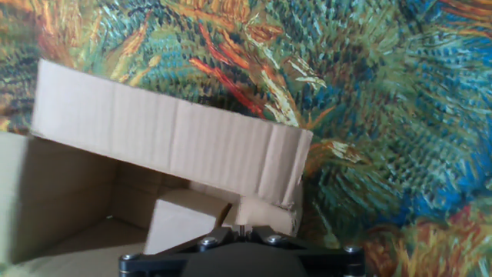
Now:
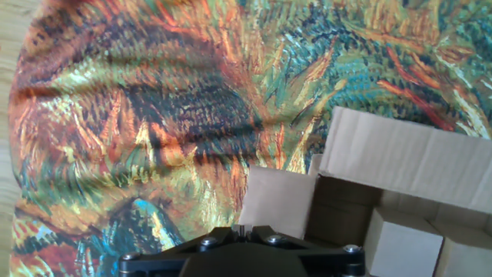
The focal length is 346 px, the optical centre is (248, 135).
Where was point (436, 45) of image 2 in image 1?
[246, 23]
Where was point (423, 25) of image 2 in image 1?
[234, 1]
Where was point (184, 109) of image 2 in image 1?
[6, 82]
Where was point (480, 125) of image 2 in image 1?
[288, 107]
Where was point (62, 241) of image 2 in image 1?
out of view
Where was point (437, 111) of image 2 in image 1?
[243, 91]
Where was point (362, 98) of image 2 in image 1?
[174, 75]
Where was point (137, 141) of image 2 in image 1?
out of view
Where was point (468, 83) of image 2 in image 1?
[276, 63]
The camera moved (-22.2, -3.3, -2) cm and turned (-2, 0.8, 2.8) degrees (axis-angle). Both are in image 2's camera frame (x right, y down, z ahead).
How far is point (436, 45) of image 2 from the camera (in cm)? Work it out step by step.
Match in image 1: (246, 23)
Lens distortion: small
Without the rotation = (246, 23) rotated by (2, -0.8, -2.8) degrees = (235, 10)
Parallax in x = 235 - 436 = -201 px
Pixels from centre = 235 - 248 = -13 px
Depth = (focal length * move right - pixels from centre * move ahead) / parallax = (346 * (-22.2) - (-13) * (-2)) / (-201) = (-7681.2 - 26) / (-201) = -7707.2 / (-201) = 38.3 cm
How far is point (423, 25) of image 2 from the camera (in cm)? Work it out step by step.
Match in image 1: (234, 1)
Lens distortion: small
Without the rotation = (234, 1) rotated by (2, -0.8, -2.8) degrees = (222, -12)
Parallax in x = 222 - 423 = -201 px
Pixels from centre = 222 - 248 = -26 px
Depth = (focal length * move right - pixels from centre * move ahead) / parallax = (346 * (-22.2) - (-26) * (-2)) / (-201) = (-7681.2 - 52) / (-201) = -7733.2 / (-201) = 38.5 cm
